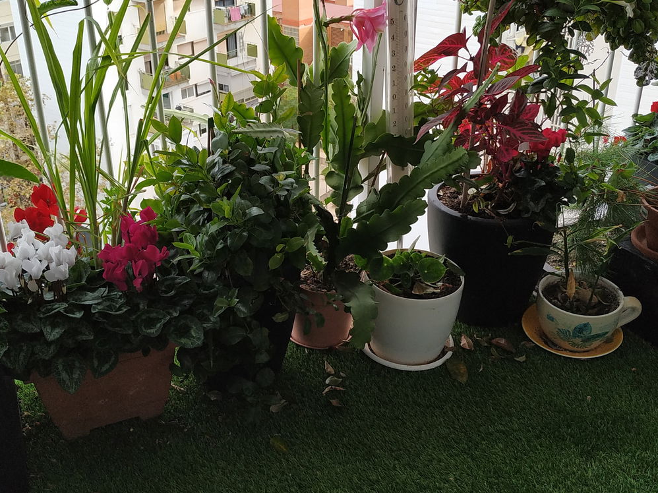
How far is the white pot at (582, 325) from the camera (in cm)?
174.5
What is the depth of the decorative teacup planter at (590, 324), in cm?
174.5
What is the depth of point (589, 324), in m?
1.68
